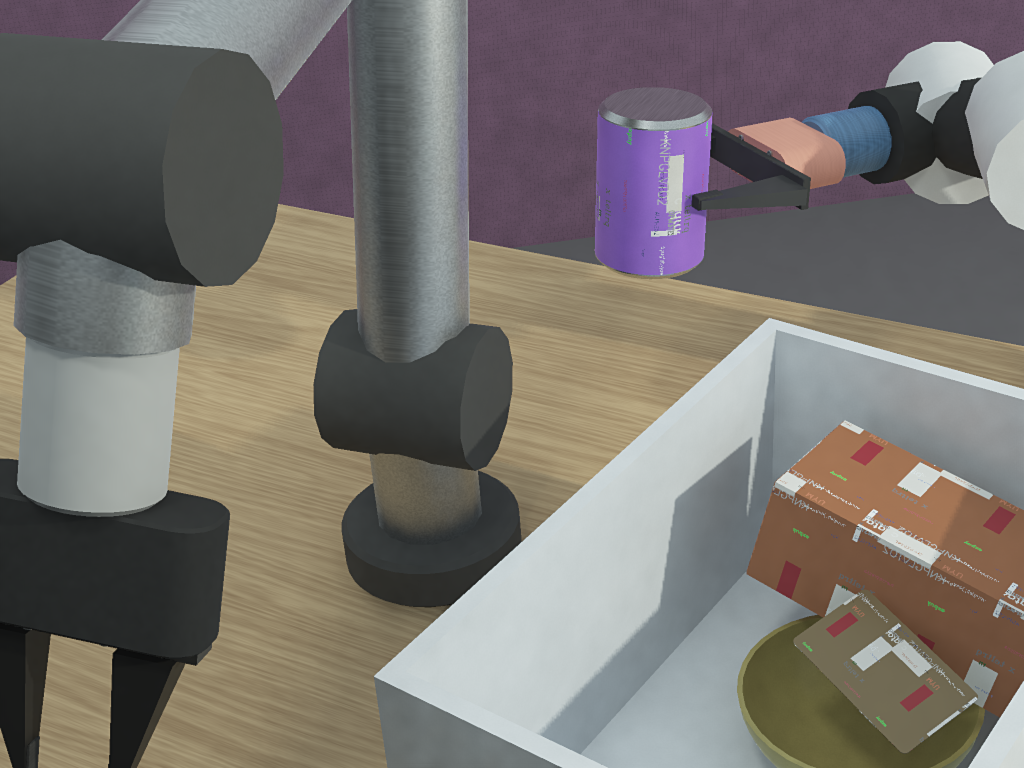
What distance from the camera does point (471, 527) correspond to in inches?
41.18

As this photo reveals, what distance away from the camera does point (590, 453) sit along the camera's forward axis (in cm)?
117.2

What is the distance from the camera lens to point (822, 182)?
107.6cm

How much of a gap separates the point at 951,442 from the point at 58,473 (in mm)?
535

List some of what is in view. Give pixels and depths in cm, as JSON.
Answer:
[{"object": "card", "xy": [885, 671], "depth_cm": 84.1}]

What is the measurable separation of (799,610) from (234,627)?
36.4 centimetres

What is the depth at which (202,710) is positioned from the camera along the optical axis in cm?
96.8

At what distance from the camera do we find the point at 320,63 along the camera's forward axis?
122.90 inches

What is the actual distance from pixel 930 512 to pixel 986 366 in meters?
0.387

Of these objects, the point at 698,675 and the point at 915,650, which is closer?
the point at 915,650

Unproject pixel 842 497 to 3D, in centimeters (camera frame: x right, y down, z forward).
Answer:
(18.4, 6.3, 88.2)

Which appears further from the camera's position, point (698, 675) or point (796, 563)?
point (698, 675)

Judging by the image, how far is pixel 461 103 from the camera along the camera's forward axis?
930 mm

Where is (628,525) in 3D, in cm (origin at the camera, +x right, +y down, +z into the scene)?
(6.5, 7.9, 88.3)

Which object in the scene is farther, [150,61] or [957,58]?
[957,58]

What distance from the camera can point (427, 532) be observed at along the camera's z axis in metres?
1.030

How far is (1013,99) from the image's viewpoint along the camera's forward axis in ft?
3.244

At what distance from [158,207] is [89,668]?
519mm
